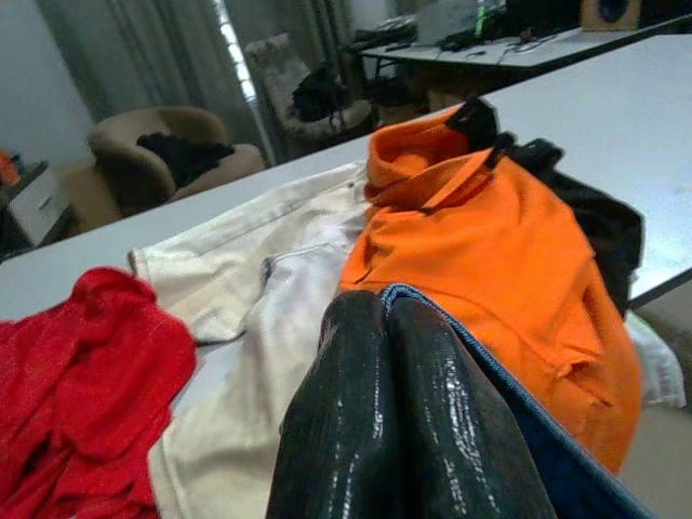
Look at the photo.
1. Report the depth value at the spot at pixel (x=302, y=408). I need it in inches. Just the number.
2.6
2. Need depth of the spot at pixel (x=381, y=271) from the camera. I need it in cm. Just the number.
35.4
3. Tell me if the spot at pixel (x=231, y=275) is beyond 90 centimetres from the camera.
No.
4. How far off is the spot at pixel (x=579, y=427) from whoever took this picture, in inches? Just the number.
11.7
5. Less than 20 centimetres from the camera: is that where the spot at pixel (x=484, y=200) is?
No.
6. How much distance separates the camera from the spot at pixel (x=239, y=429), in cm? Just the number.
33.3
